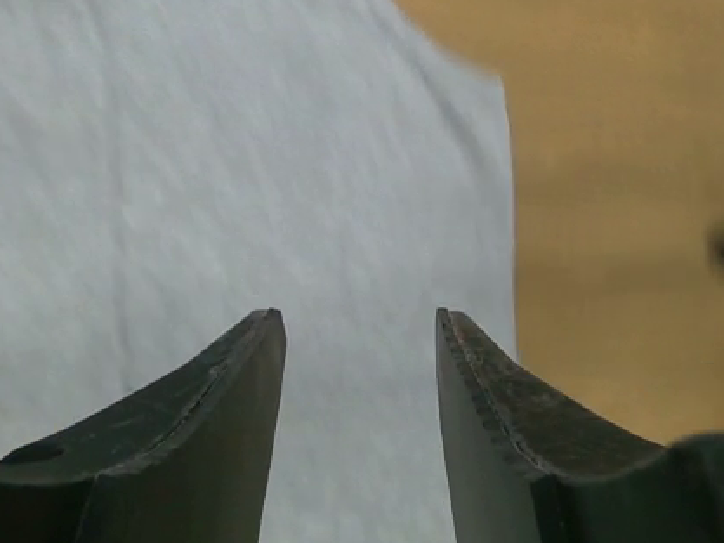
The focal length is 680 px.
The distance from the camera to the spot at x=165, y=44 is 31.0 cm.
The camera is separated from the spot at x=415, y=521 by 34.8 cm.
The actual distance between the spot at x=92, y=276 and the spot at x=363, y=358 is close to 13.2 cm.
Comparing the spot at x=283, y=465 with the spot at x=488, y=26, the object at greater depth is the spot at x=488, y=26.
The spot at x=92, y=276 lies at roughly 29.2 cm from the camera.
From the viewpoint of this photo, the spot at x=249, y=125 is 32.4 cm away.
